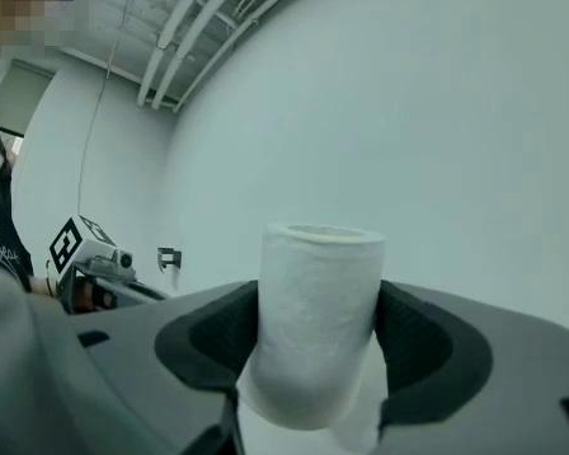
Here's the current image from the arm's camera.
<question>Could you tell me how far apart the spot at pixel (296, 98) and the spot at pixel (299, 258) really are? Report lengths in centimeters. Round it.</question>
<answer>60 cm.</answer>
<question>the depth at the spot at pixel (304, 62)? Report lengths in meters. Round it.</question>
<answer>0.50 m.</answer>
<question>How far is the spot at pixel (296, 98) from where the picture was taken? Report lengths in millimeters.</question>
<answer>508 mm.</answer>
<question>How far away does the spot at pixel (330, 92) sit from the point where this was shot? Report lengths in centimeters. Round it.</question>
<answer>41 cm.</answer>
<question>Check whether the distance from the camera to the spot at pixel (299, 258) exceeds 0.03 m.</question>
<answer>Yes.</answer>
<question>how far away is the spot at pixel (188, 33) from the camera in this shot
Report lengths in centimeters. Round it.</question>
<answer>90 cm.</answer>
